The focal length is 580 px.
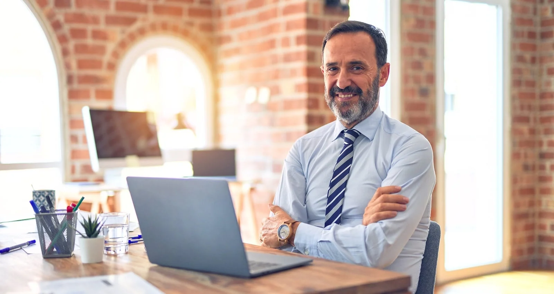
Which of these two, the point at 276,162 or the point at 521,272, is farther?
the point at 521,272

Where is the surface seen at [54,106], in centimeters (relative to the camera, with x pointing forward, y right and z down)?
(405, -155, -28)

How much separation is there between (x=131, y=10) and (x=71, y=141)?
3.53ft

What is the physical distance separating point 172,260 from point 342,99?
3.09ft

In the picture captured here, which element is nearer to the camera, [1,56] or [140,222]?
[140,222]

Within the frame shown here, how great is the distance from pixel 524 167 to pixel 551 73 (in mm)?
820

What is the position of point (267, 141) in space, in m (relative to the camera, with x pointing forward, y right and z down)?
(3.98, -0.07, -0.04)

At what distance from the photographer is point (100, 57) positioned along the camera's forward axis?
419 centimetres

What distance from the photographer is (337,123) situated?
214cm

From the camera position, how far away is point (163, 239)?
139cm

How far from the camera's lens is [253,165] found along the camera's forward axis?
415 cm

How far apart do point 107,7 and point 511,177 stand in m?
3.44

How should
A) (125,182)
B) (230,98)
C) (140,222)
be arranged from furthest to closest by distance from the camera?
(230,98), (125,182), (140,222)

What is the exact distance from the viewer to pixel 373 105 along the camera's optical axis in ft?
6.79

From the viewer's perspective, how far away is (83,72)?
412 centimetres

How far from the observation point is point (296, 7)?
3645 millimetres

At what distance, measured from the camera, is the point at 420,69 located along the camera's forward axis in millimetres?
4219

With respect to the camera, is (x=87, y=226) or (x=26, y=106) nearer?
(x=87, y=226)

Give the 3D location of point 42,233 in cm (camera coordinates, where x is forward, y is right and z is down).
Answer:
(156, -63, 23)

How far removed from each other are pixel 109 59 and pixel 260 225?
5.33ft

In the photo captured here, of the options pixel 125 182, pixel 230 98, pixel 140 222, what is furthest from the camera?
pixel 230 98

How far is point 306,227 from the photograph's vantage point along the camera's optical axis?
1.81 metres

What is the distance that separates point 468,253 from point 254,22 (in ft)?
8.11
